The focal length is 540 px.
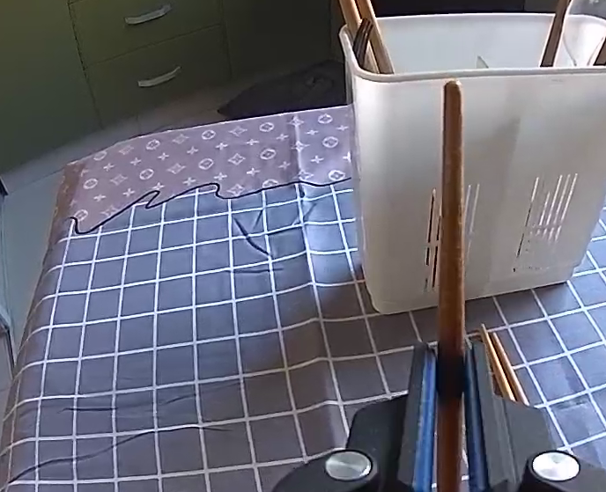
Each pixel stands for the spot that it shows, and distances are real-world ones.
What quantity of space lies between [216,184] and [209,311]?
0.123 metres

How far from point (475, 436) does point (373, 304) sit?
8.91 inches

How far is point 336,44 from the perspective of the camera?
1.898 metres

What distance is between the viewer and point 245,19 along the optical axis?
5.594 ft

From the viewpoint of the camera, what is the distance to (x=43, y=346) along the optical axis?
327 mm

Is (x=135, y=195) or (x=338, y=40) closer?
(x=135, y=195)

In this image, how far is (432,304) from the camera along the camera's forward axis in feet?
1.020

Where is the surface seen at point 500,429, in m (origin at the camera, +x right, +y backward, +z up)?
(0.033, -0.087, -0.033)

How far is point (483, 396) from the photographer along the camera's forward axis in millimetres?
96

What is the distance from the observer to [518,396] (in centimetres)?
26.2

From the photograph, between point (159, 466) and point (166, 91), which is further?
point (166, 91)

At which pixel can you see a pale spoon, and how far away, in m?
[587, 6], 0.229 m

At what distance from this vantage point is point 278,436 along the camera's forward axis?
0.271 m

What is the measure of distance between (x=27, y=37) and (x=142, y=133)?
544mm

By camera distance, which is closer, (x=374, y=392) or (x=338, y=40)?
(x=374, y=392)

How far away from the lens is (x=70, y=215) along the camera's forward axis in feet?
1.366

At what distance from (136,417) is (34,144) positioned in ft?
5.324

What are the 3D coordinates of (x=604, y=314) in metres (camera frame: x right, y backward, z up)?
(0.182, -0.293, -0.044)
